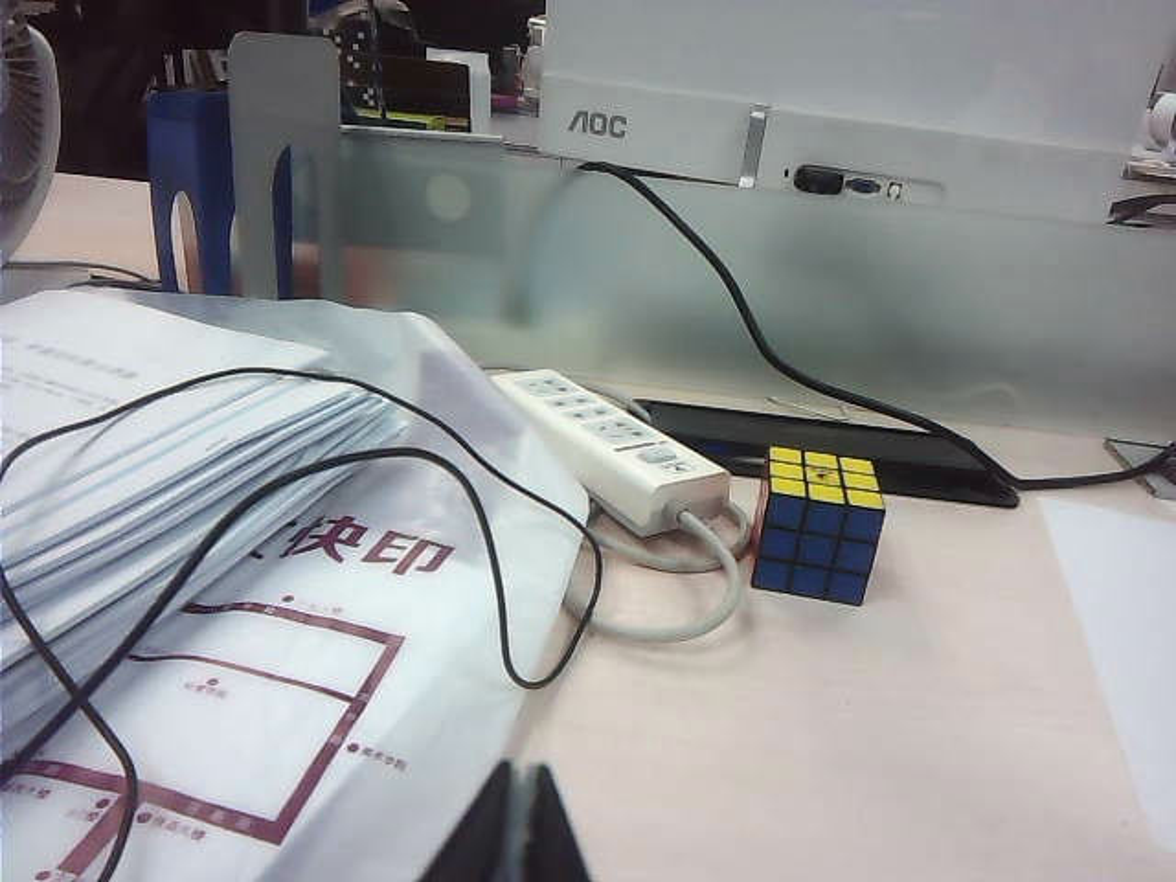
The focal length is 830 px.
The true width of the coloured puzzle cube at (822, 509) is 6 cm.
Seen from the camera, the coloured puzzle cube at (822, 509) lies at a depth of 41 cm.
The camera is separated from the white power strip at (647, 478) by 45 cm.
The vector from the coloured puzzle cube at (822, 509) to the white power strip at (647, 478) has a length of 9 cm.
